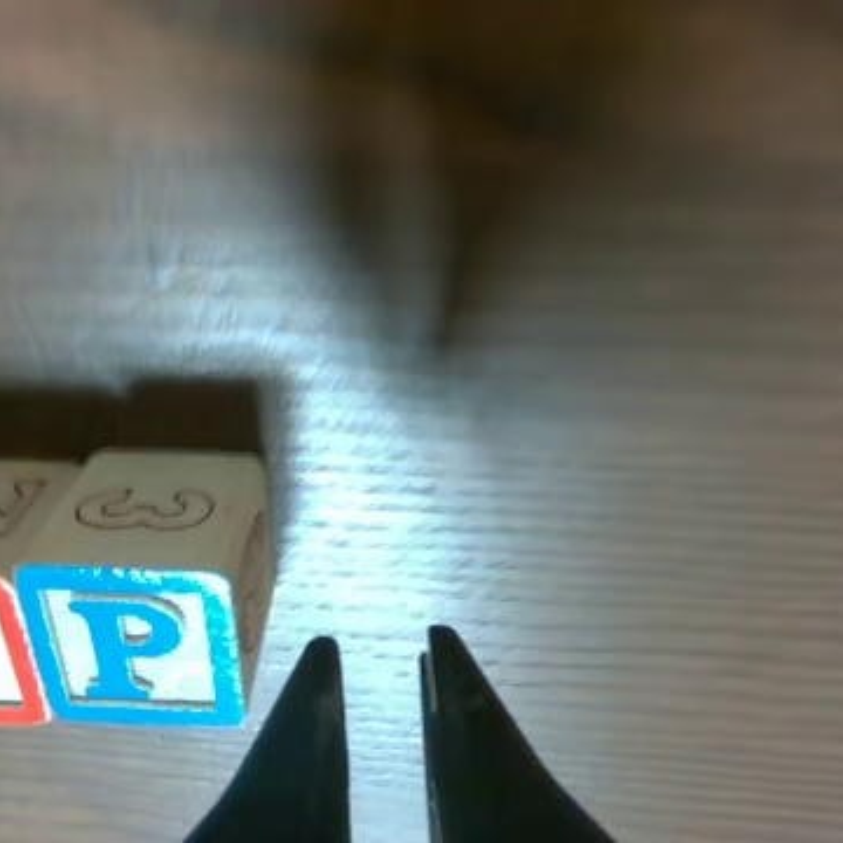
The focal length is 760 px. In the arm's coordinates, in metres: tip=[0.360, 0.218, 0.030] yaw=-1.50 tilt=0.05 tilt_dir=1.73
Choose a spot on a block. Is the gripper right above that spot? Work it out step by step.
Block: at (148, 572)
Where the gripper would land: (374, 518)
Offset right in the image: about -0.029 m
Offset up in the image: about 0.009 m, after correcting for the viewing angle (in raw pixels, the point is below the landing spot)
Image right, in the arm's axes = (cos(yaw), sin(yaw)) = (cos(-1.50), sin(-1.50)) = (0.071, -0.997)
Image up, in the arm's axes = (-sin(yaw), cos(yaw)) = (0.997, 0.071)
Move = offset right * image right + offset up * image up = -0.029 * (0.071, -0.997) + 0.009 * (0.997, 0.071) = (0.007, 0.030) m
Target = tip + move = (0.360, 0.218) + (0.007, 0.030) = (0.367, 0.248) m
Distance to move = sqrt(0.007^2 + 0.030^2) = 0.031 m
Lined up (within 0.02 m)? 0.031 >= 0.02, so no
